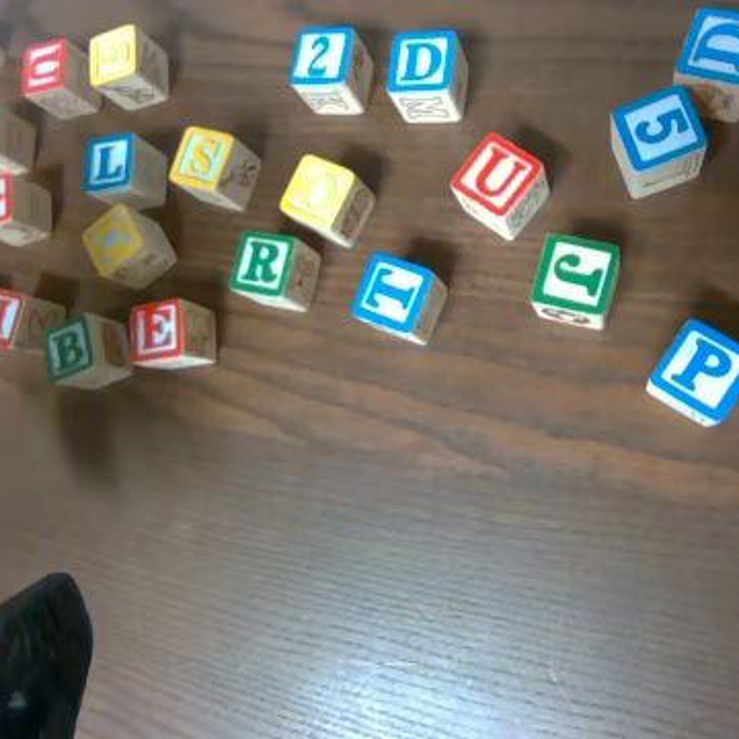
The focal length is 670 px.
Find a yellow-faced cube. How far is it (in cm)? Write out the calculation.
Location: (329, 202)
Edges: (291, 177), (366, 220)
Size in the image = √((366 − 291)² + (220 − 177)²) = 86 px
Actual size ≈ 4.1 cm
Depth = focal length × actual size / size in the image = 670 × 4.1 / 86 = 31.9 cm
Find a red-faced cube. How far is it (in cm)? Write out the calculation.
Location: (501, 191)
Edges: (476, 219), (527, 152)
Size in the image = √((527 − 476)² + (219 − 152)²) = 84 px
Actual size ≈ 3.5 cm
Depth = focal length × actual size / size in the image = 670 × 3.5 / 84 = 27.9 cm
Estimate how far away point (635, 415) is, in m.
0.284
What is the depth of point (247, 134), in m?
0.365
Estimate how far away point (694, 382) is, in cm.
25.1
